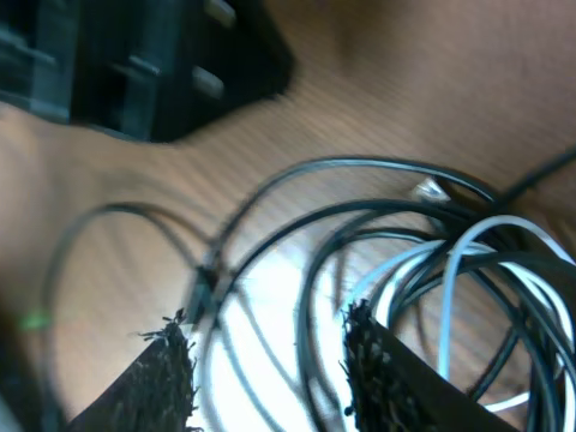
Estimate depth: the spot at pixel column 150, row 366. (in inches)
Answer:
3.0
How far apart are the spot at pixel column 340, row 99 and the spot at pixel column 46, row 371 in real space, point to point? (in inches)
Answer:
11.5
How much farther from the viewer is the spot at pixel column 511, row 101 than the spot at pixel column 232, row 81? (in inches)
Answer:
2.0
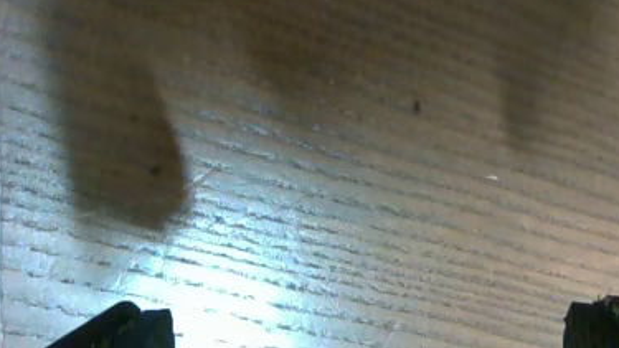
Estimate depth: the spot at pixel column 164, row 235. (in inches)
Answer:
4.6
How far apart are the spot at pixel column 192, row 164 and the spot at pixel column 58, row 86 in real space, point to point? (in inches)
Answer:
1.1
